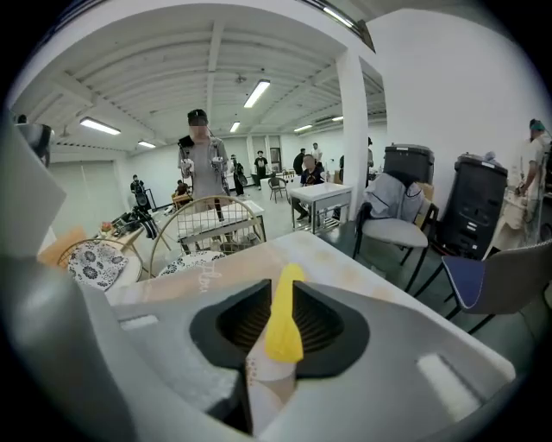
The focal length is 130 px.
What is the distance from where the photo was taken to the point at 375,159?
3728mm

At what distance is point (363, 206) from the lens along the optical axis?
721mm

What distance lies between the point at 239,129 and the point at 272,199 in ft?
11.303

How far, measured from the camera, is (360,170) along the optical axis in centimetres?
139.5

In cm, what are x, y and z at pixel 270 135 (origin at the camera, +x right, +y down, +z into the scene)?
(-41.0, -348.9, 500.8)

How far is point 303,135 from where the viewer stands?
16.860 feet

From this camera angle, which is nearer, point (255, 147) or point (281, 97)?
point (281, 97)

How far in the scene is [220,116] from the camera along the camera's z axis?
10.670ft

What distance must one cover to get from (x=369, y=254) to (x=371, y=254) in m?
0.017

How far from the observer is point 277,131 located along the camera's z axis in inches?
195.52

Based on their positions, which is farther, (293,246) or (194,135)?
(194,135)

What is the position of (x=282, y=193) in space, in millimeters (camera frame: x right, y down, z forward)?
(83, -748, 4199)

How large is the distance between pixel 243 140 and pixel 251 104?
116.70 inches

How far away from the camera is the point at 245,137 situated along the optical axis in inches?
197.96

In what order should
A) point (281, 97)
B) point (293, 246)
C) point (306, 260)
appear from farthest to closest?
point (281, 97)
point (293, 246)
point (306, 260)

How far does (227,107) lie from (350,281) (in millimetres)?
4250

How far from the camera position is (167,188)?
4.435m
